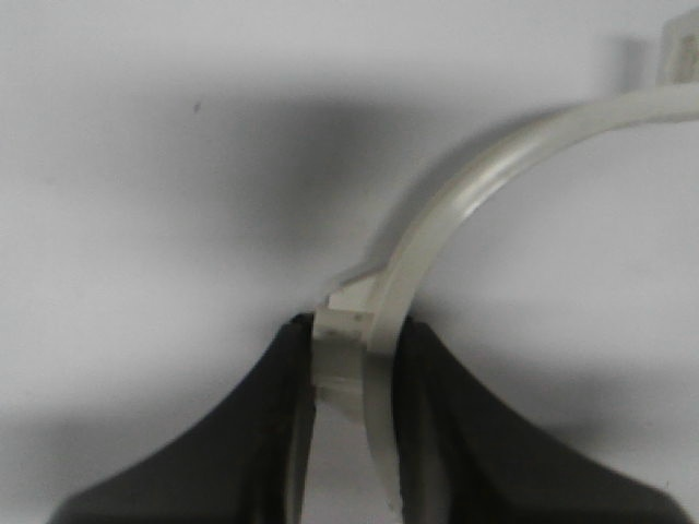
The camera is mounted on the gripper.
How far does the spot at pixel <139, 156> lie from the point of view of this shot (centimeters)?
~11.2 cm

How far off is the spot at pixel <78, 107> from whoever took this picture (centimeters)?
~10.9 cm

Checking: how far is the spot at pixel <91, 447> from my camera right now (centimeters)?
~11.7 cm

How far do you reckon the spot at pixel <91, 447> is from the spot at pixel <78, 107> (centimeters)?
~7.2 cm

